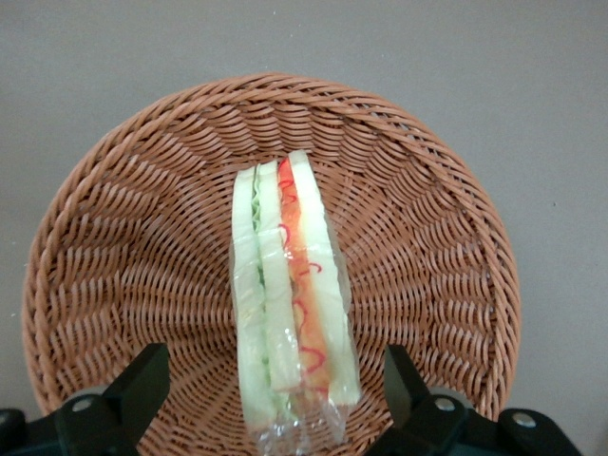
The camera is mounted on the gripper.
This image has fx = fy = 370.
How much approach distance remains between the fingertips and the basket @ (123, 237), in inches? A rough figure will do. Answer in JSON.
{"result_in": 4}
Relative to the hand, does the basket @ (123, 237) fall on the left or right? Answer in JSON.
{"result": "left"}
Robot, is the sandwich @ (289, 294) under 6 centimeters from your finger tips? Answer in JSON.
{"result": true}
